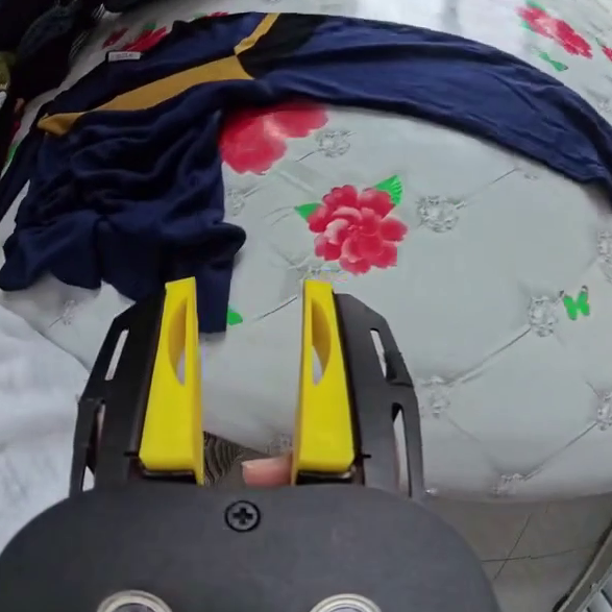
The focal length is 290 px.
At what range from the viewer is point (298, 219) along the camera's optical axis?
0.25m

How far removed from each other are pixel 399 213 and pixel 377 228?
0.02 m

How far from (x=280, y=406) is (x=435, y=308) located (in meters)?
0.14

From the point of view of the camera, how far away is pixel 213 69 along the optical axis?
30.8 centimetres

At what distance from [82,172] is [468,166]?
42.5 cm

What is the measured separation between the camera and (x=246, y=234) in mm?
257

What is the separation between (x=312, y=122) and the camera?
0.27 m

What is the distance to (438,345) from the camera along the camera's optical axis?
216 millimetres

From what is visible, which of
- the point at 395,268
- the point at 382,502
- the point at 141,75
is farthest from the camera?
the point at 141,75

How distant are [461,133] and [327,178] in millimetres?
144

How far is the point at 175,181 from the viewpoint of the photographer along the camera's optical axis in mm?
267

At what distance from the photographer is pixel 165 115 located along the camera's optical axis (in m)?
0.28

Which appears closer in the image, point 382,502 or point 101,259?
point 382,502

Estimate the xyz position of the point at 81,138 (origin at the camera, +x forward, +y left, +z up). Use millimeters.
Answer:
(292, 311, 246)

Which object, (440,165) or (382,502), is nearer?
(382,502)

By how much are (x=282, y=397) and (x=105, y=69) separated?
0.65m

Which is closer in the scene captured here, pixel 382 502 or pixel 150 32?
pixel 382 502

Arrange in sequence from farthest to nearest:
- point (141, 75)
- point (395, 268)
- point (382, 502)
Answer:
point (141, 75), point (395, 268), point (382, 502)

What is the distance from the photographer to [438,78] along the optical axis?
0.823 feet

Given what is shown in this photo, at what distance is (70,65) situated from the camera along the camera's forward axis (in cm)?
43.2

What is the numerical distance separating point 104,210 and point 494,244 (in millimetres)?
390

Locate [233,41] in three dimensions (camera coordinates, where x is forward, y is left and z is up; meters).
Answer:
(0.316, 0.083, 0.392)

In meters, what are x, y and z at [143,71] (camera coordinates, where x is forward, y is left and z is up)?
(0.336, 0.248, 0.396)
